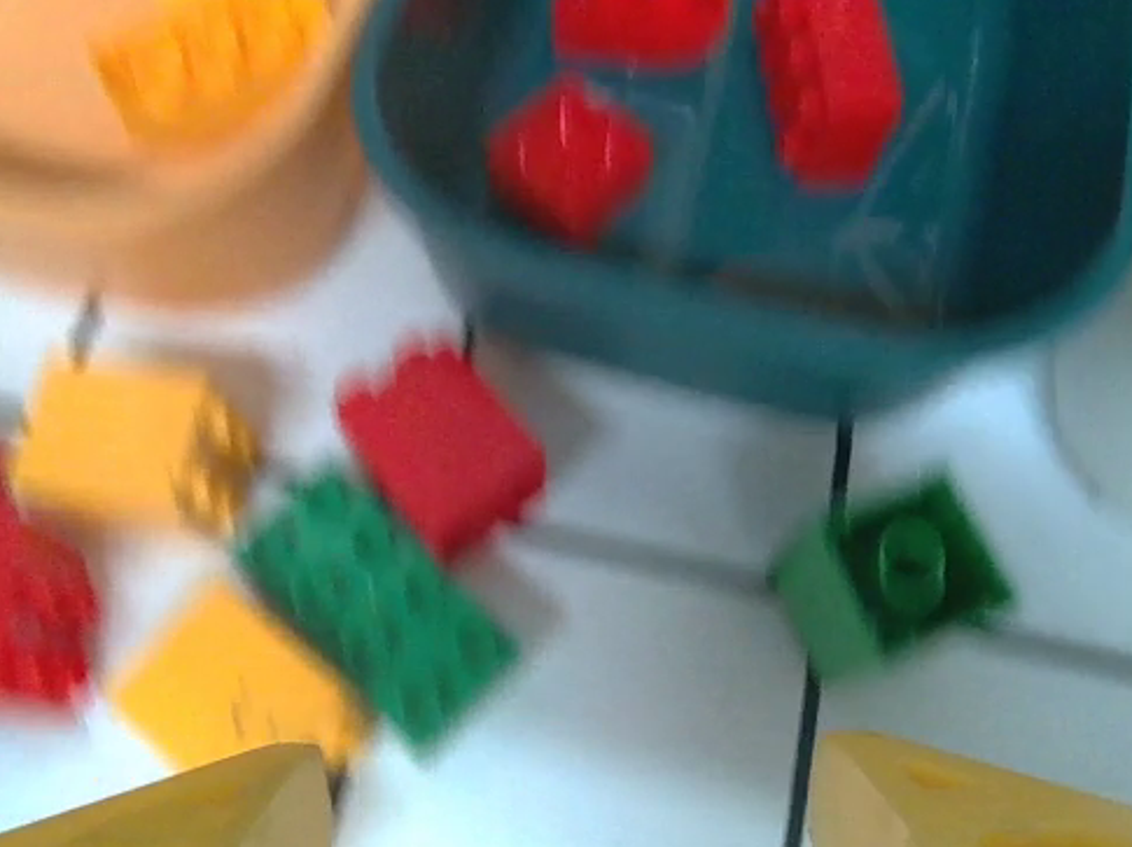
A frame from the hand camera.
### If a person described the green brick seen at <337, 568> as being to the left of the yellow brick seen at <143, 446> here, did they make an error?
yes

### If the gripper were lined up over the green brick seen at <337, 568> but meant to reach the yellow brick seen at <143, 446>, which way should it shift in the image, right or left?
left

